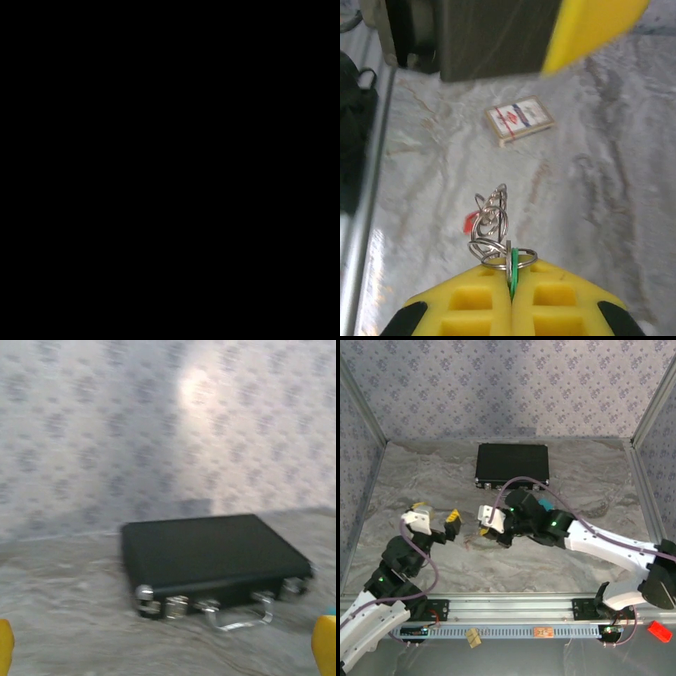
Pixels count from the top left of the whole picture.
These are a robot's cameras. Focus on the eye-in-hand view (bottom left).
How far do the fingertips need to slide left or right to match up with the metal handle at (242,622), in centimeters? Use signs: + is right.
12.4
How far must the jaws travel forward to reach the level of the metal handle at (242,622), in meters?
0.271
